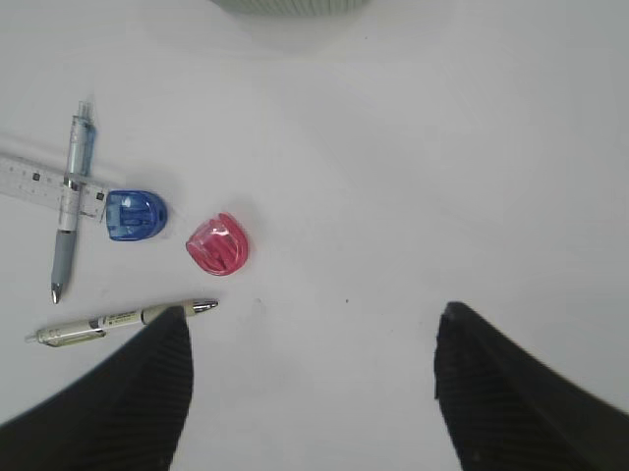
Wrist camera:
Q: Could you tell me how far apart pixel 350,38 and pixel 180,237 really are? No need to be exact. Answer in a sentence.
A: The segment joining pixel 350,38 and pixel 180,237 has a length of 19 cm.
Q: How much distance separates the camera from pixel 119,381? No need to be exact. Tell me briefly.
A: The picture puts pixel 119,381 at a depth of 8 cm.
Q: How far back from the lens is pixel 223,98? No need to be exact. Answer in a sentence.
A: In this image, the depth of pixel 223,98 is roughly 35 cm.
Q: Pixel 224,57 is how far from the camera? No need to be exact. Answer in a sentence.
A: From where the picture was taken, pixel 224,57 is about 35 cm away.
Q: Compute the norm of the vector from pixel 592,428 to pixel 119,381. No need to be exact. Tell me briefly.
A: Pixel 592,428 and pixel 119,381 sit about 7 cm from each other.
